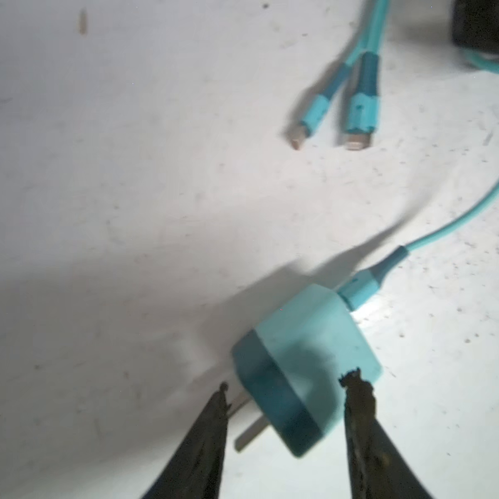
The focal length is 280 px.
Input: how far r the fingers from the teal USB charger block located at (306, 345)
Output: The fingertips are 20 mm from the teal USB charger block located at (306, 345).
